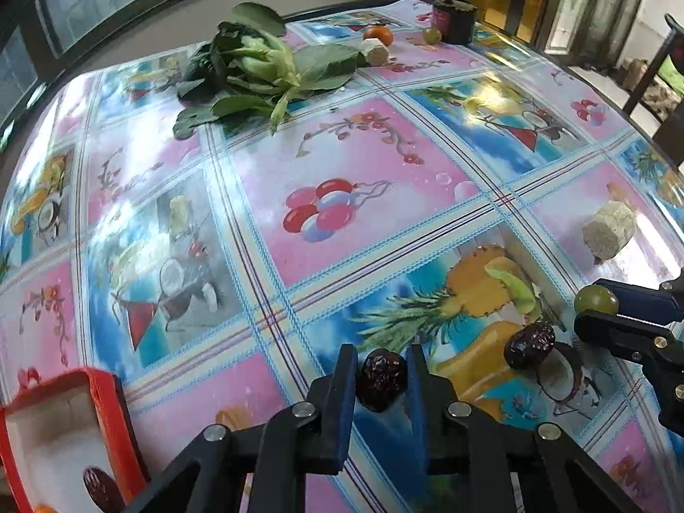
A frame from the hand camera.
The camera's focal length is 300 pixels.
1. Sweeping your gaze down the frame from its upper edge, which would you notice first, the wrinkled dark red date or the pale chunk?
The pale chunk
2. A shout from the camera bounces off each object. Which of the pale chunk or the wrinkled dark red date sends its echo back slower?
The pale chunk
3. Dragging both straight at the camera, does the wrinkled dark red date reach it after the pale chunk?
No
